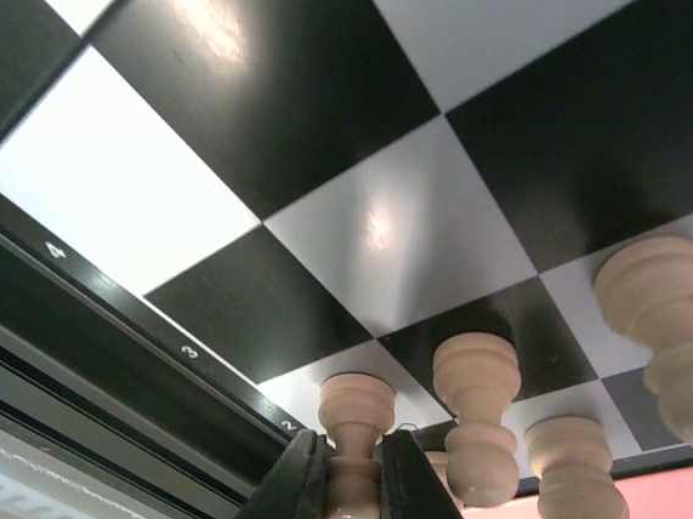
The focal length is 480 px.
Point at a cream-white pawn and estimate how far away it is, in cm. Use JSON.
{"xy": [584, 509], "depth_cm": 8.9}
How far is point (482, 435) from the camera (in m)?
0.075
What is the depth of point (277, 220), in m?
0.074
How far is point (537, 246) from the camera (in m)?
0.072
